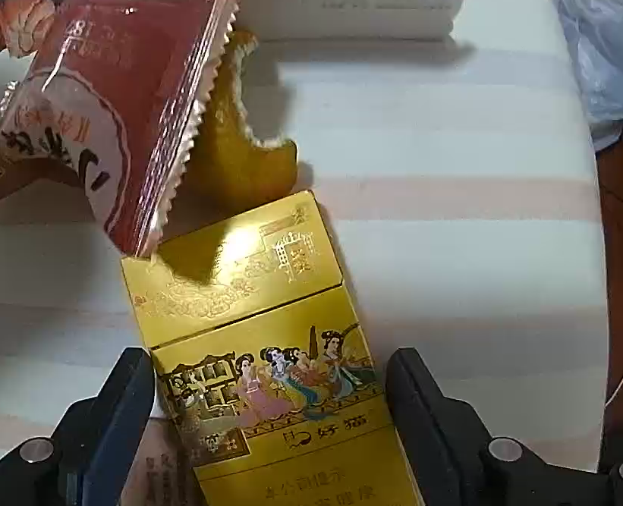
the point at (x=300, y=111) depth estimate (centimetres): 13
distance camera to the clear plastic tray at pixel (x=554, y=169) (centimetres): clear plastic tray not visible
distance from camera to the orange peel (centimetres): 11
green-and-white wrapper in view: no
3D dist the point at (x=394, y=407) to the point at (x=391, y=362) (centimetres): 1
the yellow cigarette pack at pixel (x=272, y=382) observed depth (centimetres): 11
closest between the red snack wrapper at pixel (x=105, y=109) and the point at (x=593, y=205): red snack wrapper at pixel (x=105, y=109)
